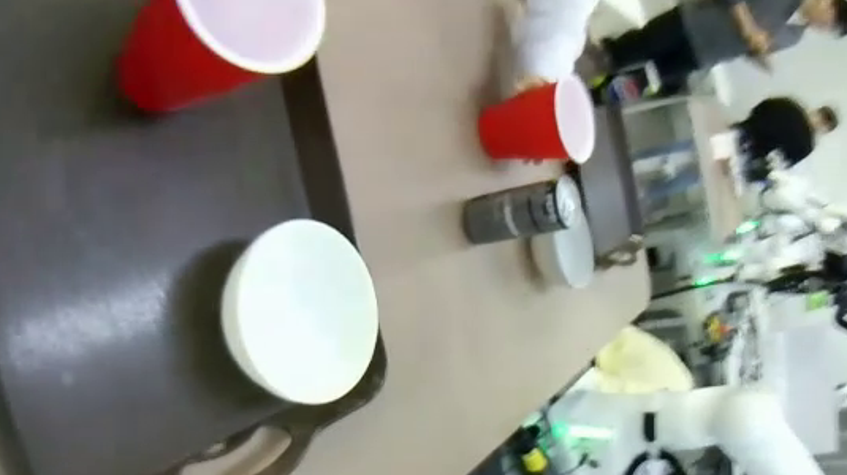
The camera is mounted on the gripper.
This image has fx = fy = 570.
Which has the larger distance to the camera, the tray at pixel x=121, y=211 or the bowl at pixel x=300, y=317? the bowl
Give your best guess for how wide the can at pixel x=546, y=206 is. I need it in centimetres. around 4.9 cm
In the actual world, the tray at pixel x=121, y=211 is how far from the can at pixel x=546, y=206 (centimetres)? around 35.9 cm
